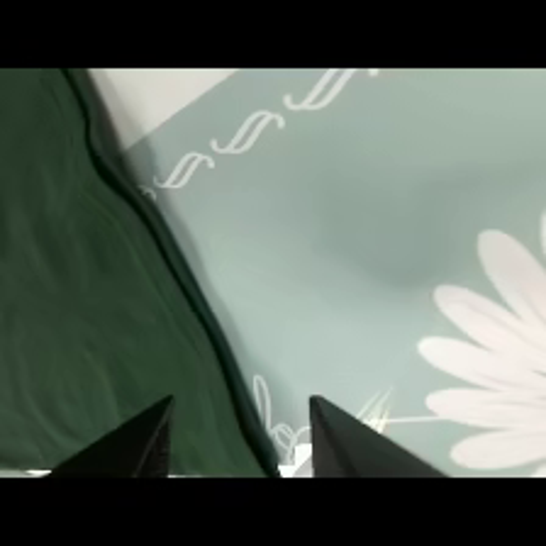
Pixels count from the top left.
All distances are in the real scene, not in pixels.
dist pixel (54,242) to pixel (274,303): 132 millimeters.
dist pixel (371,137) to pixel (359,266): 45 millimeters.
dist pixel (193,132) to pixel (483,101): 105 millimeters.
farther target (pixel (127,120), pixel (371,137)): Pixel (127,120).
